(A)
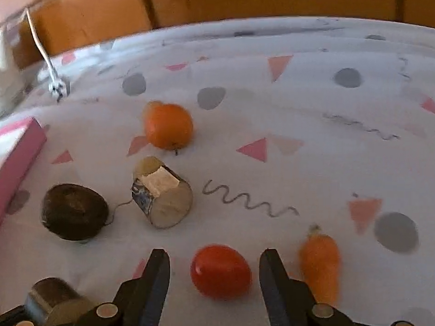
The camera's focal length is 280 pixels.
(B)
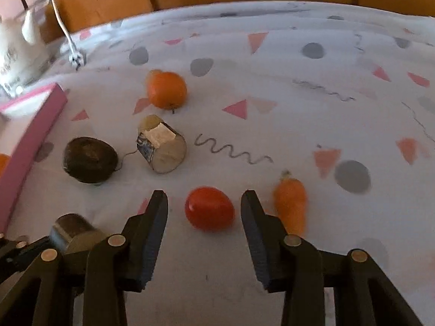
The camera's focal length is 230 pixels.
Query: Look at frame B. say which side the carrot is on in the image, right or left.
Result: Right
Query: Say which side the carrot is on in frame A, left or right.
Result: Right
